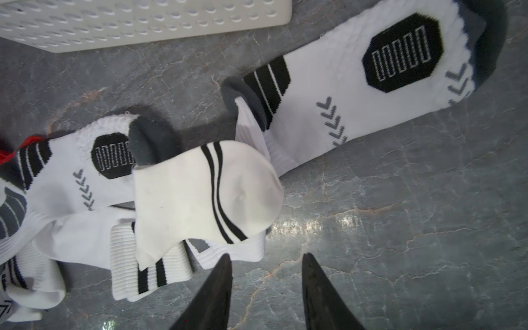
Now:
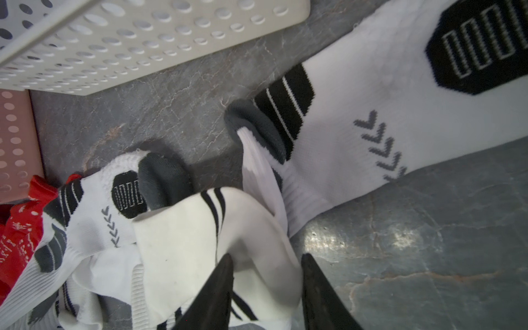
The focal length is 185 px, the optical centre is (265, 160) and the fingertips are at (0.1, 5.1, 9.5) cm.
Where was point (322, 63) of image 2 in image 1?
[297, 58]
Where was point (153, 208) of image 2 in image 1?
[142, 166]
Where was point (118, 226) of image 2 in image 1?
[93, 189]
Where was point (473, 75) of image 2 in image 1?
[386, 80]
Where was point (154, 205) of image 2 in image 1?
[144, 163]
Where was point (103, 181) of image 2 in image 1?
[79, 143]
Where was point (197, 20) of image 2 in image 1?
[205, 6]
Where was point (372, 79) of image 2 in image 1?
[330, 74]
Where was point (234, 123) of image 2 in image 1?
[232, 93]
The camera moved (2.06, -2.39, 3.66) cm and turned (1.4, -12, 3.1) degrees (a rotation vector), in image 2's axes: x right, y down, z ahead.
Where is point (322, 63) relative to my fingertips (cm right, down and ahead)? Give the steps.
Same point in image 1: (297, 58)
Lens distortion: small, but non-square pixels can throw off triangulation
Depth by eye: about 11.8 cm
Right of the camera: about 3.7 cm
Down from the camera: about -5.8 cm
From the fingertips = (right, down, depth) - fingertips = (3.7, -5.8, 11.8) - (0.1, 5.1, 9.5) = (3.6, -10.9, 2.3) cm
If I closed now, would that point be between the fingertips? no
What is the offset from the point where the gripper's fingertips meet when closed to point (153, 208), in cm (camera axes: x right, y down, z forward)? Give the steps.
Same point in image 1: (142, 166)
Lens distortion: small
With the camera's turn undone = (142, 166) rotated by (-1.4, 12, -3.1) degrees = (192, 175)
Shift in x = 192 - 153 = 39 px
Pixels from centre = 192 - 265 = -73 px
Depth = (focal length * move right - pixels from centre * move ahead) / shift = (185 * 2.06 - (-73) * 3.66) / 39 = (381.1 - (-267.18)) / 39 = 648.28 / 39 = 16.6 cm
Right of the camera: about -10.1 cm
Down from the camera: about 4.0 cm
From the fingertips = (right, down, depth) - fingertips = (-10.1, 4.0, 16.6) - (0.1, 5.1, 9.5) = (-10.2, -1.1, 7.1) cm
If I closed now, would that point be between the fingertips? no
